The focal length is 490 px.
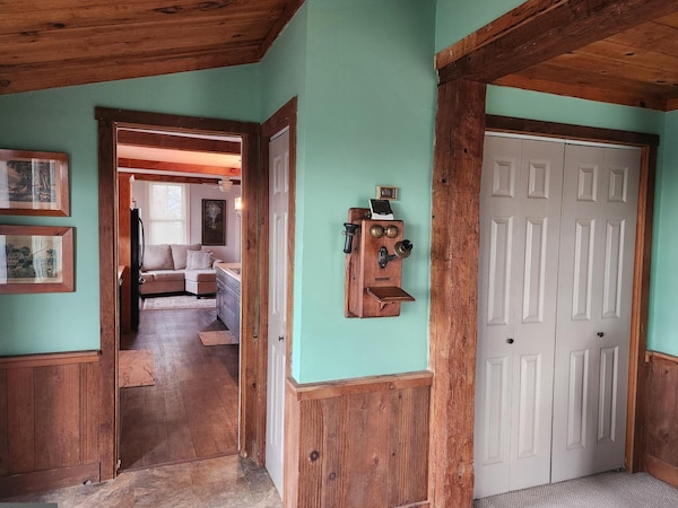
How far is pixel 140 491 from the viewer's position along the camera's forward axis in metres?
2.62

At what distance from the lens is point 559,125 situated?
8.83 feet

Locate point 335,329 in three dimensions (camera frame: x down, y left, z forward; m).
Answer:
(0.34, 0.02, 2.22)

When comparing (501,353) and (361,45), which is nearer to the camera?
(361,45)

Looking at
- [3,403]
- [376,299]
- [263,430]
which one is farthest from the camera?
[263,430]

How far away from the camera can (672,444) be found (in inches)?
114

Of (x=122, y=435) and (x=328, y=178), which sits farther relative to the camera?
(x=122, y=435)

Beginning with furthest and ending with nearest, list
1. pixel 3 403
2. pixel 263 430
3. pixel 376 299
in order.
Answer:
pixel 263 430, pixel 3 403, pixel 376 299

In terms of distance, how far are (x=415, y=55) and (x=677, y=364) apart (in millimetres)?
2350

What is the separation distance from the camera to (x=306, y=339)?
217cm

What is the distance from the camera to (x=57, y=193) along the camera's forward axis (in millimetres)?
2553

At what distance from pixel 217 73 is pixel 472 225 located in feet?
5.57

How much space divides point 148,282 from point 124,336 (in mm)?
3262

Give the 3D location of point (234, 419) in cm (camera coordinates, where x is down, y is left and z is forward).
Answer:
(125, 79, 362)

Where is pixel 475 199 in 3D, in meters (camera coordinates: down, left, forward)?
(-0.26, -0.65, 2.32)

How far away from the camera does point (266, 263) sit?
2893mm

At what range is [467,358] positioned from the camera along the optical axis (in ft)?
7.66

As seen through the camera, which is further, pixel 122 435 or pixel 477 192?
pixel 122 435

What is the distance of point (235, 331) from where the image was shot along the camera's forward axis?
6.22 meters

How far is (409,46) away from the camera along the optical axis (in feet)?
7.51

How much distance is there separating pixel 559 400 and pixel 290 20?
2528 mm

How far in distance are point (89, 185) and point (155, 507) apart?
68.5 inches

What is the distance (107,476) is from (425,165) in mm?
2454
